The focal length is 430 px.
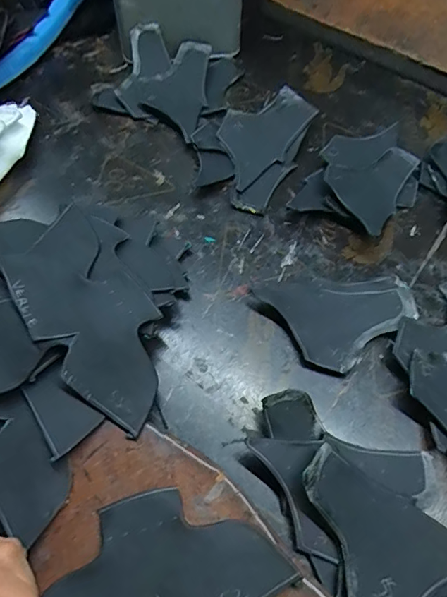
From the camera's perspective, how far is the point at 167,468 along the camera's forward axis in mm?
312

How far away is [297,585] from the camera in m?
0.28

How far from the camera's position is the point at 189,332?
386mm

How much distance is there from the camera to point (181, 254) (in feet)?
1.37

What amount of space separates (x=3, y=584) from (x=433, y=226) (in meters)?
0.46

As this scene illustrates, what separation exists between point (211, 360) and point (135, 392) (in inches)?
2.89

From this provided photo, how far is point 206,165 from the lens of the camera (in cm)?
46.2

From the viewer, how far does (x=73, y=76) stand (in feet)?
1.76

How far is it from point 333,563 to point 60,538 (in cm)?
18.8

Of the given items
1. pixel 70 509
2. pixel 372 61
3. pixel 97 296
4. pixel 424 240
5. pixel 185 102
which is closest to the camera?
pixel 70 509

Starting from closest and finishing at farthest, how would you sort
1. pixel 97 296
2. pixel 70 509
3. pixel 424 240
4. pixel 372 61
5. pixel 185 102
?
pixel 70 509 → pixel 97 296 → pixel 424 240 → pixel 185 102 → pixel 372 61

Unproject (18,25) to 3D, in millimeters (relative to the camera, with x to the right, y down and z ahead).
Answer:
(-249, -331, 522)

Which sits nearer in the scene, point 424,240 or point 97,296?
point 97,296

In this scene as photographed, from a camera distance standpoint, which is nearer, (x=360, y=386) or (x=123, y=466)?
(x=123, y=466)

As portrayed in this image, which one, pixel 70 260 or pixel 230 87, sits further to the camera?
pixel 230 87

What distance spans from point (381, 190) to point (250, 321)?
0.666ft

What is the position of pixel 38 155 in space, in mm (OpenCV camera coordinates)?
(-206, -159, 478)

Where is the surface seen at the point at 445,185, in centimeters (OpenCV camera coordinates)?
(23.8, -12.0, 46.0)

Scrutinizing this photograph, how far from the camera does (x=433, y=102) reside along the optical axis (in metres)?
0.53

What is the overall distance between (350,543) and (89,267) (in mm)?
285

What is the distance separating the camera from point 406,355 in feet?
1.17

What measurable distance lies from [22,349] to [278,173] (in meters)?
0.31

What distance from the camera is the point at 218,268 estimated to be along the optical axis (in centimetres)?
41.6
